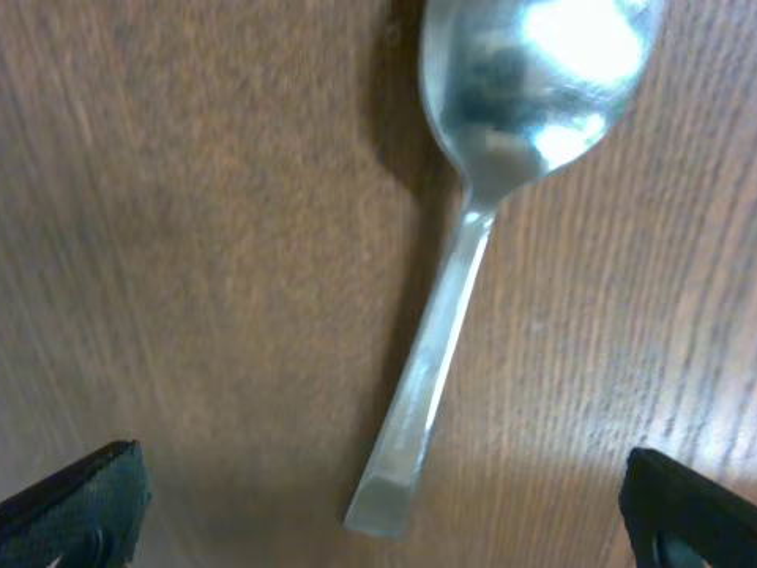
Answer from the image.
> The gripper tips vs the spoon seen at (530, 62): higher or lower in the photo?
Lower
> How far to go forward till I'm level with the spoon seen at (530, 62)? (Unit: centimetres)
3.0
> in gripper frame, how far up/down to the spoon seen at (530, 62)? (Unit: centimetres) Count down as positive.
-6.9
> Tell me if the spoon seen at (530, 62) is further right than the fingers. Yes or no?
Yes
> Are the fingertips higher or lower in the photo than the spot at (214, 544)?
Higher
